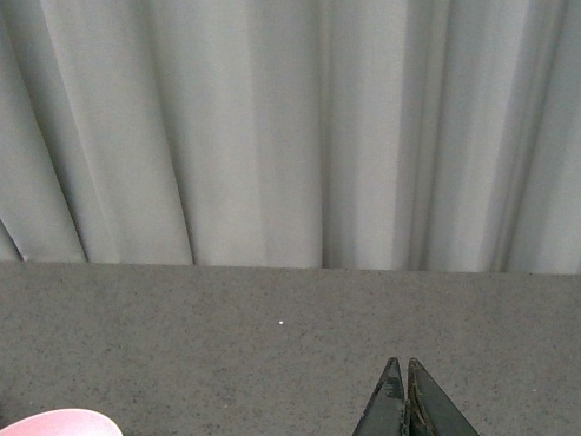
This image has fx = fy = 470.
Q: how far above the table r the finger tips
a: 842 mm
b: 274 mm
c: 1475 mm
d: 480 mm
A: b
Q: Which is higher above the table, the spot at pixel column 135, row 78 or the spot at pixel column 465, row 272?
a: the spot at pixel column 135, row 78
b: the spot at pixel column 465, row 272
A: a
